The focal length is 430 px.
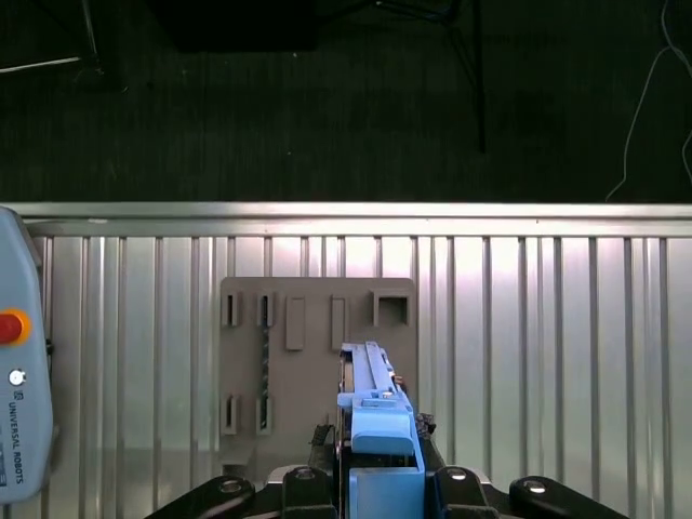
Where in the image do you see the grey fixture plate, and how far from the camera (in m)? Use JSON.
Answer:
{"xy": [313, 324], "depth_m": 0.451}

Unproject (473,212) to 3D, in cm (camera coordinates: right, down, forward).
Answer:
(13.8, -5.7, 46.7)

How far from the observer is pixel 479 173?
4.216 ft

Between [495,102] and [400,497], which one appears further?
[495,102]

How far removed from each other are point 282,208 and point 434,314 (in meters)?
0.200

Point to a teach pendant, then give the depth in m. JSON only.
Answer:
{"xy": [16, 400], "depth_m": 0.415}

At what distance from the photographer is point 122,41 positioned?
4.209ft

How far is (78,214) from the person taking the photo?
0.458m

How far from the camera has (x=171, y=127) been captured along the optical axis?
128.4 cm

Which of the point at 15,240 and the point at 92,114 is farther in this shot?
the point at 92,114

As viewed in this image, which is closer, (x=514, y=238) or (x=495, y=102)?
(x=514, y=238)

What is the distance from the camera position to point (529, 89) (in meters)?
1.294

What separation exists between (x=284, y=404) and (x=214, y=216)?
214 millimetres

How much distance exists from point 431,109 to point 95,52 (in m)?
0.967

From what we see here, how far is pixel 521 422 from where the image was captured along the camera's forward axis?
1.522 ft

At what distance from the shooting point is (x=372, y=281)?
1.500 ft

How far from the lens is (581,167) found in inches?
51.01

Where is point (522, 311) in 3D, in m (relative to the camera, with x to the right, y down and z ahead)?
(0.193, 0.052, 0.466)

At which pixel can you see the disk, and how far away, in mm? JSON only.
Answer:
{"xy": [374, 396], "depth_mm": 158}

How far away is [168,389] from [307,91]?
41.79 inches
